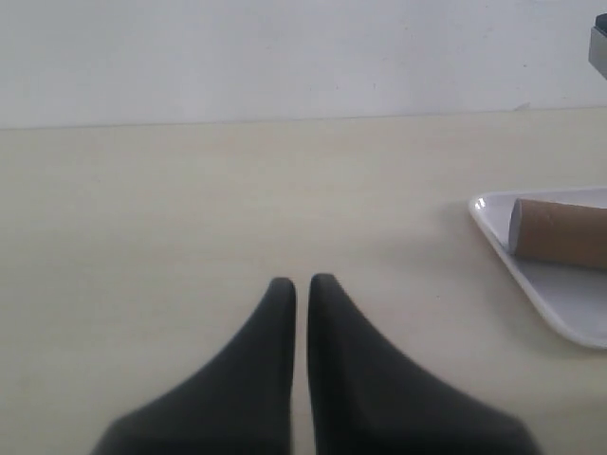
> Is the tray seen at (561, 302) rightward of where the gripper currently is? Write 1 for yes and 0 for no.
1
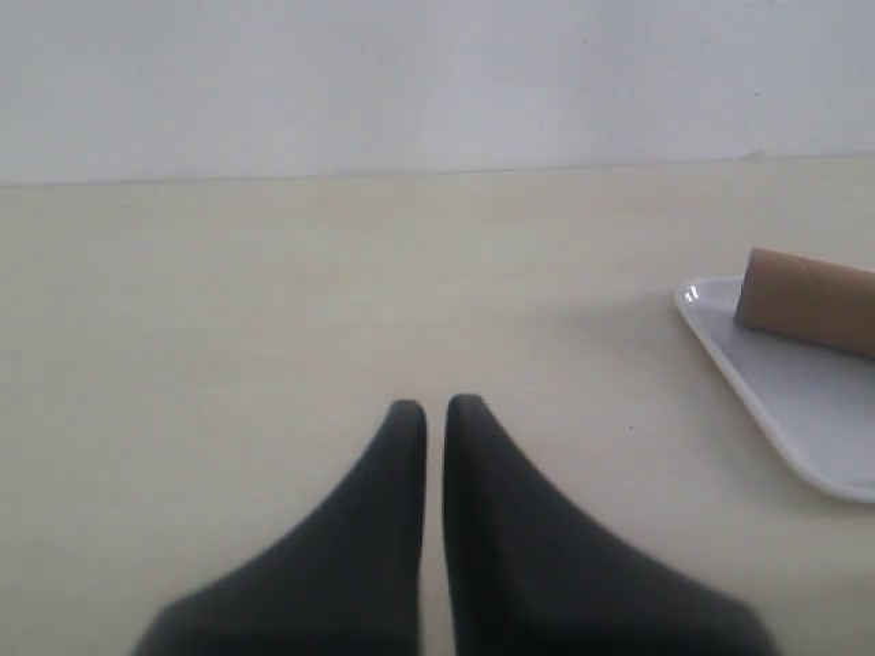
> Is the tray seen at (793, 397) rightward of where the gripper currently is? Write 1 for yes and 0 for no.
1
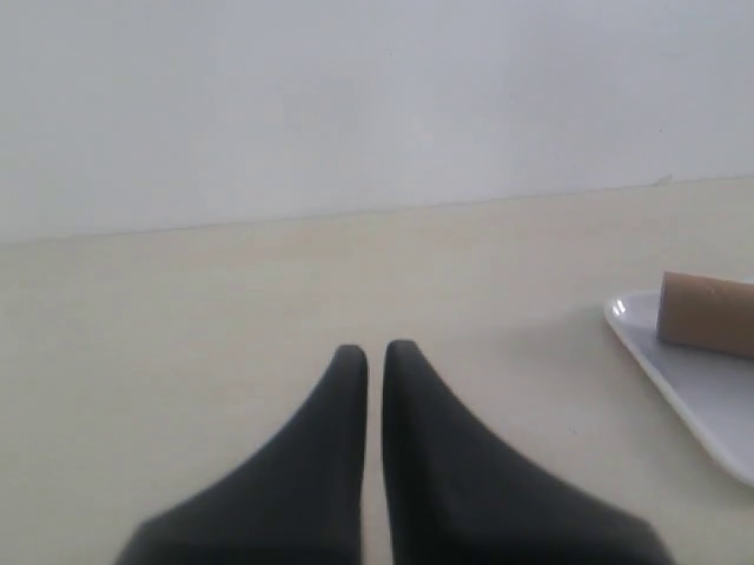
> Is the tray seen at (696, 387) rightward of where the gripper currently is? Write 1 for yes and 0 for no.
1
